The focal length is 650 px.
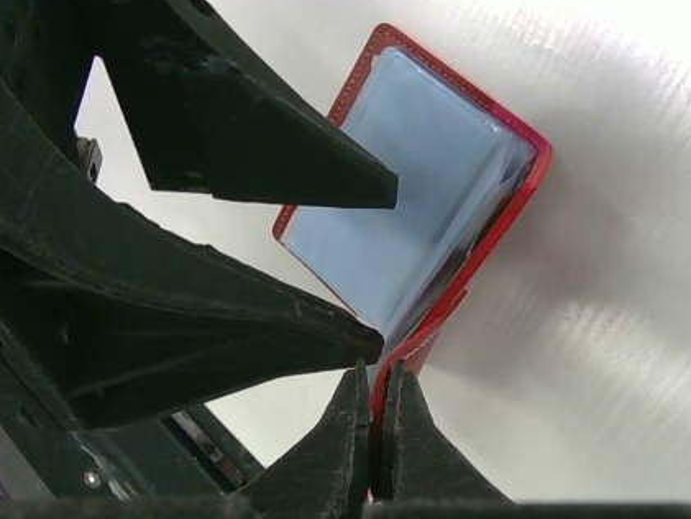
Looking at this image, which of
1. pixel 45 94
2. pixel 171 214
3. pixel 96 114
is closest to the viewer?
pixel 45 94

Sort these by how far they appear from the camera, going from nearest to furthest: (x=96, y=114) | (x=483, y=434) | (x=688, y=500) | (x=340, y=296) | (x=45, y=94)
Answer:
1. (x=45, y=94)
2. (x=688, y=500)
3. (x=483, y=434)
4. (x=340, y=296)
5. (x=96, y=114)

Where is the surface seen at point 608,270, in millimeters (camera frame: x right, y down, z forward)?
(88, 3, 209)

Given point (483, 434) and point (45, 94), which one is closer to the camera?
point (45, 94)

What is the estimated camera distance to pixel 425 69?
23.8 cm

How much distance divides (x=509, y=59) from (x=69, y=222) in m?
0.17

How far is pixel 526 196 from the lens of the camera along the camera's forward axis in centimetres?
21.6

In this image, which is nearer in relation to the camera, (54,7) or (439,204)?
(54,7)

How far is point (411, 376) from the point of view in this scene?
0.14 m

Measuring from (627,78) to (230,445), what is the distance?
0.25m

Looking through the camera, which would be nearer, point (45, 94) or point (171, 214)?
point (45, 94)

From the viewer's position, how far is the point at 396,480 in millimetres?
82

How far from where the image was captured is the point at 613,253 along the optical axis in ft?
0.68

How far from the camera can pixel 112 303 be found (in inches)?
5.84

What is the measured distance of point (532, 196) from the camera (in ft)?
0.73

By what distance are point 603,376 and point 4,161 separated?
187mm

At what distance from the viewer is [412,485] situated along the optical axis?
0.08m

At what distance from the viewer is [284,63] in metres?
0.29

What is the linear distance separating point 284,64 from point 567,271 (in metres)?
0.15

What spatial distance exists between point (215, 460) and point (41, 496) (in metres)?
0.19

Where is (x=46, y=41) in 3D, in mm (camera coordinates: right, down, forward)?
(-63, -46, 147)

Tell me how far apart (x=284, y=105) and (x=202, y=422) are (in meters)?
0.22

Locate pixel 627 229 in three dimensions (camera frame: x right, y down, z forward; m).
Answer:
(0.093, -0.010, 0.204)
